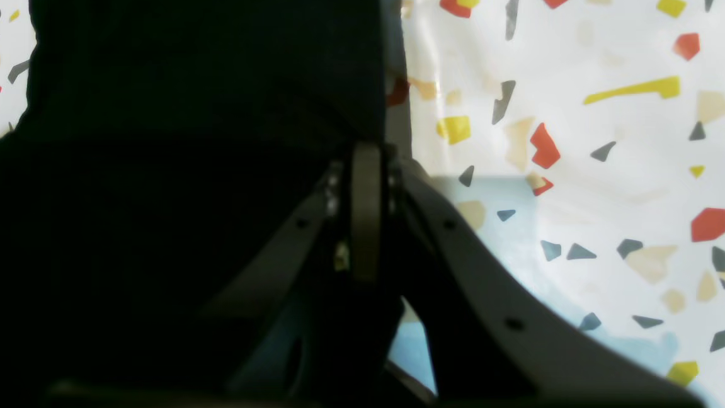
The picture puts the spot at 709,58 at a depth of 4 in.
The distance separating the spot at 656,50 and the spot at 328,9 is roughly 5 in.
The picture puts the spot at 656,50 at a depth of 4 in.
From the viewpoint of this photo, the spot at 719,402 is 5 in away.
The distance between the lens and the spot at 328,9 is 5 in.
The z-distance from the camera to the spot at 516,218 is 5 in.
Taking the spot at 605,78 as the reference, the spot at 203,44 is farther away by 1 in.
